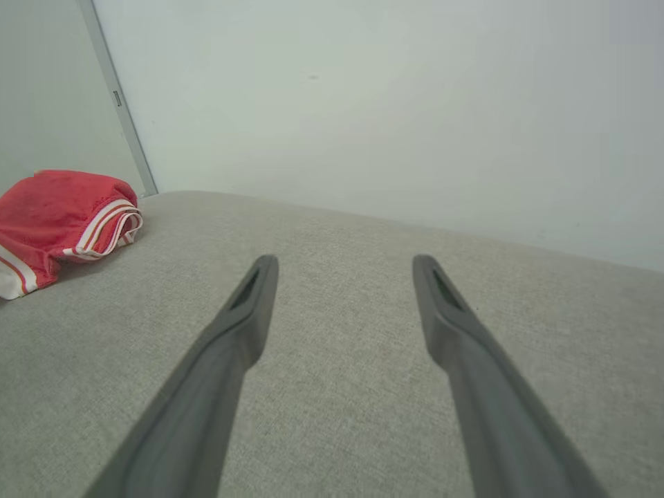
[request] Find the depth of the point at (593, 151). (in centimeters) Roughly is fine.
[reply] 40 centimeters.
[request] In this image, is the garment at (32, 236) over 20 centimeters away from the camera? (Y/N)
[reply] Y.
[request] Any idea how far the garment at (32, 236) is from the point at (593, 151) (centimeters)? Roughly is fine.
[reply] 64 centimeters.
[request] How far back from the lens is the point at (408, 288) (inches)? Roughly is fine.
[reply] 11 inches.
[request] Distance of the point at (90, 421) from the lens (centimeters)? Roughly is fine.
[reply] 20 centimeters.
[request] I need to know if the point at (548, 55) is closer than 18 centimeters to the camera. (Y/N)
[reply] N.
